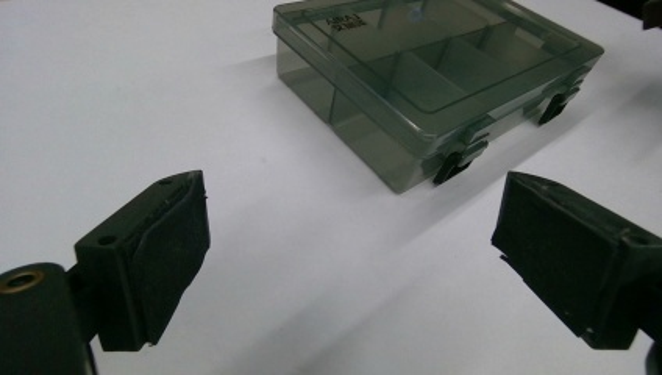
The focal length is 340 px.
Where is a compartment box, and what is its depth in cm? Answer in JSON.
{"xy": [422, 74], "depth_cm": 18.7}
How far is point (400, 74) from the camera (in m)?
0.182
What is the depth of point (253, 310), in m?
0.137
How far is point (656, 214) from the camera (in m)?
0.210
